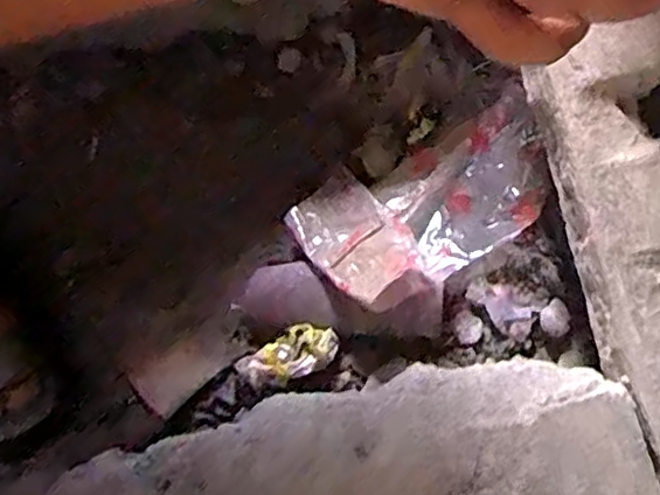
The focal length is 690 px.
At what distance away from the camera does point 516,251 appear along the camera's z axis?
58.2 centimetres

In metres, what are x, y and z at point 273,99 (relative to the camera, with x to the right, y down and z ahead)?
(-0.050, -0.137, 0.639)

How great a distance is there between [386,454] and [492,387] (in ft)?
0.280

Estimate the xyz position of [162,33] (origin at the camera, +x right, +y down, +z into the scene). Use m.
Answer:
(-0.149, -0.195, 0.639)

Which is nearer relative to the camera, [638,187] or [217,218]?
[638,187]

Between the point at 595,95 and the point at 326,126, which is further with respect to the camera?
the point at 326,126

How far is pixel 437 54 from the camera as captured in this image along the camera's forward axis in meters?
0.614

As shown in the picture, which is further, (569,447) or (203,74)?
(203,74)

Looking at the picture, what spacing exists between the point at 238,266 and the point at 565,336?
28.8 centimetres

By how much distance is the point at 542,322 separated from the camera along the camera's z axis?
0.566 metres

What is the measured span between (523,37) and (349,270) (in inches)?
13.42

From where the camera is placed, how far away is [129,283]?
62.6 cm

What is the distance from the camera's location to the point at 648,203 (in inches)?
16.24

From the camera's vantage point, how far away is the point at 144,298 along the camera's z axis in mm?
620

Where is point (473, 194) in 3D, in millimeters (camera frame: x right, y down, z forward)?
(127, -47, 593)

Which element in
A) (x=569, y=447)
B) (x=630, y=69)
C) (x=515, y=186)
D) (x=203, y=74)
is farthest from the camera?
(x=203, y=74)

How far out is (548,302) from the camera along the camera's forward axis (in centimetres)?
56.7

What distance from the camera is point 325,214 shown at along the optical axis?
0.600m

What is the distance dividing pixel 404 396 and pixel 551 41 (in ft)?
0.901

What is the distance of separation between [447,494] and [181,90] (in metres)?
0.433

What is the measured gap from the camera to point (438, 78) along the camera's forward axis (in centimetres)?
61.6

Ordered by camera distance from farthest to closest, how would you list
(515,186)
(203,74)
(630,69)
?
1. (203,74)
2. (515,186)
3. (630,69)

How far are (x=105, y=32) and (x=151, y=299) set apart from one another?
240mm
